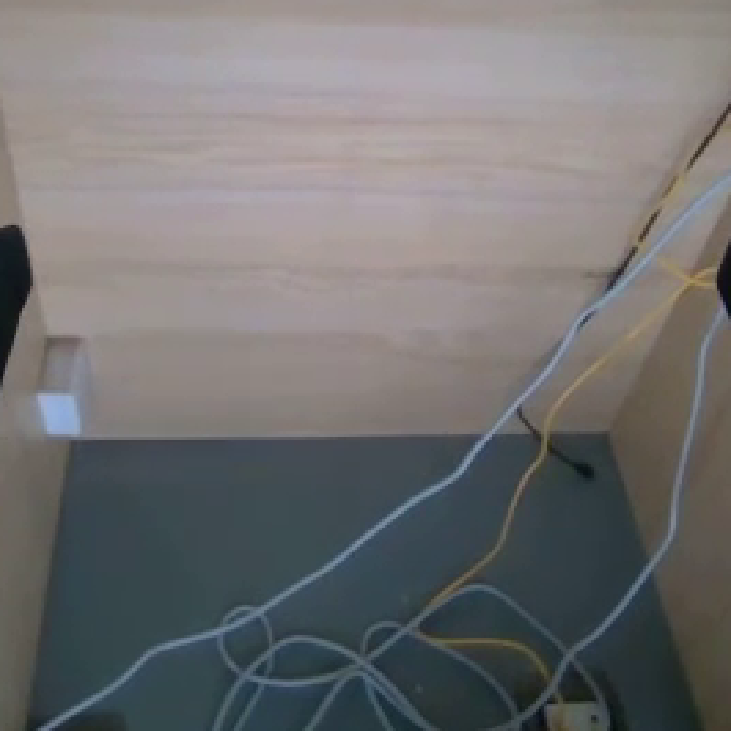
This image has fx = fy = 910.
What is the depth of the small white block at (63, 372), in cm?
109.0
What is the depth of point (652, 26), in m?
0.828
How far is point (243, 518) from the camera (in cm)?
116.9
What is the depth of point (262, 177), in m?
0.936
